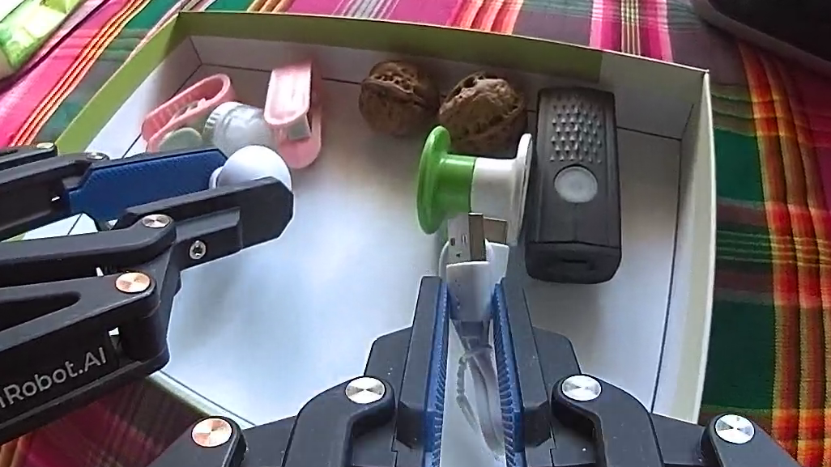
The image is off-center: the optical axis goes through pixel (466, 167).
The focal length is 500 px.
xyz of the black remote relative to the camera, in cm, axes x right, y down, z forward. (3.1, 0.7, 13.9)
